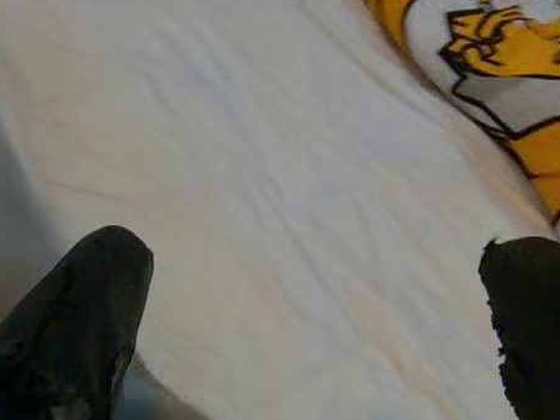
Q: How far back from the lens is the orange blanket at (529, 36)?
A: 42 centimeters.
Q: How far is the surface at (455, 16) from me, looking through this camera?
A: 44 centimeters.
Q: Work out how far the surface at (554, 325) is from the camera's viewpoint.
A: 8 centimeters.
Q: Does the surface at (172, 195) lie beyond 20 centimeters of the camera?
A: Yes.
